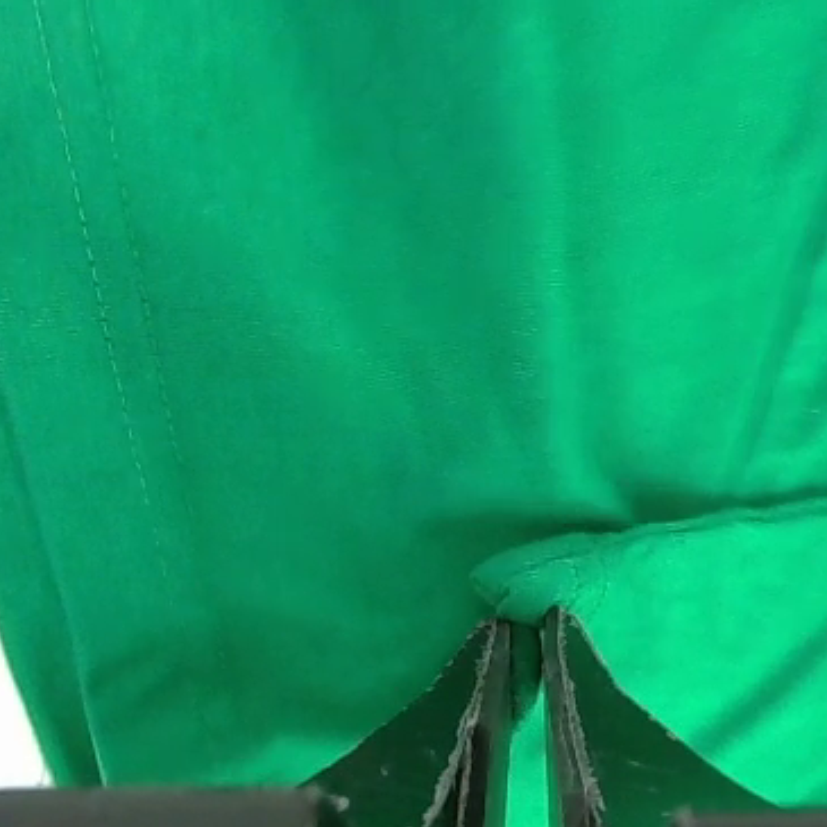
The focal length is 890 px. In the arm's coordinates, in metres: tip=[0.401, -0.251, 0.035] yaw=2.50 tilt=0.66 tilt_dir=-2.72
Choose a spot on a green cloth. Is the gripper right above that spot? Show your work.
Green cloth: pixel (785, 325)
Going straight down, the gripper lands at: (509, 621)
Error right in the picture ≈ 0.058 m
Error up in the picture ≈ 0.048 m
Picture right, in the arm's axes = (cos(yaw), sin(yaw)) = (cos(2.50), sin(2.50)) = (-0.801, 0.598)
Picture up, in the arm's axes = (-sin(yaw), cos(yaw)) = (-0.598, -0.801)
Move = error right * picture right + error up * picture up = 0.058 * (-0.801, 0.598) + 0.048 * (-0.598, -0.801) = (-0.075, -0.004) m
Goal = tip + move = (0.401, -0.251) + (-0.075, -0.004) = (0.326, -0.255) m
Distance to move = sqrt((-0.075)^2 + (-0.004)^2) = 0.075 m
Lined up (within 0.02 m)? 0.075 >= 0.02, so no
